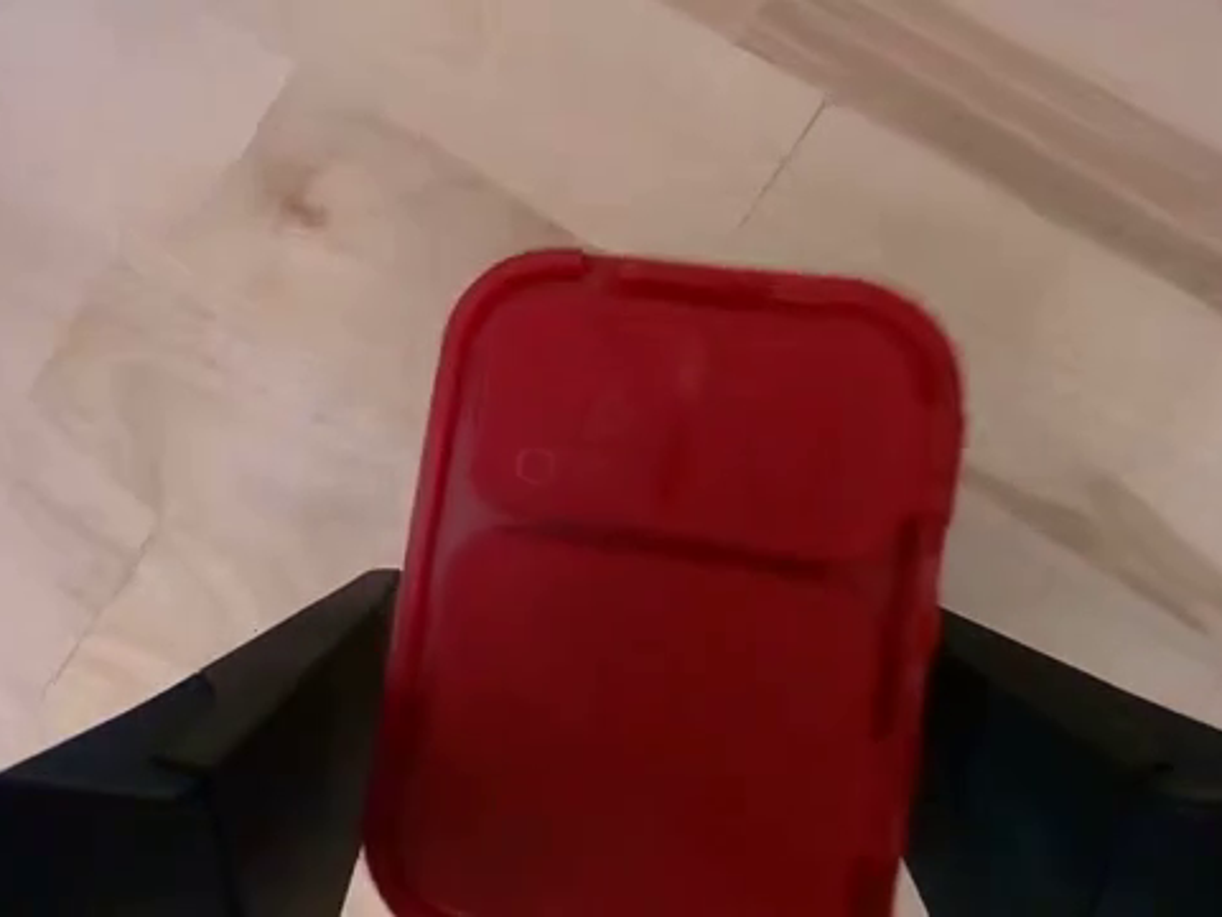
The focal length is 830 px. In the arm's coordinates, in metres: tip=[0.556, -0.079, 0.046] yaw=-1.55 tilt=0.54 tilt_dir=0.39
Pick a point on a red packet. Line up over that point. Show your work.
Red packet: at (670, 587)
Spot straight below the gripper: (625, 610)
Error right in the image ≈ 0.009 m
Error up in the image ≈ 0.003 m
Image right, in the arm's axes = (cos(yaw), sin(yaw)) = (cos(-1.55), sin(-1.55)) = (0.021, -1.000)
Image up, in the arm's axes = (-sin(yaw), cos(yaw)) = (1.000, 0.021)
Move = error right × image right + error up × image up = 0.009 × (0.021, -1.000) + 0.003 × (1.000, 0.021) = (0.003, -0.009) m
Target = tip + move = (0.556, -0.079) + (0.003, -0.009) = (0.559, -0.088) m
Distance to move = √(0.003² + (-0.009)²) = 0.009 m
Lined up already (within 0.02 m)? 0.009 < 0.02, so yes
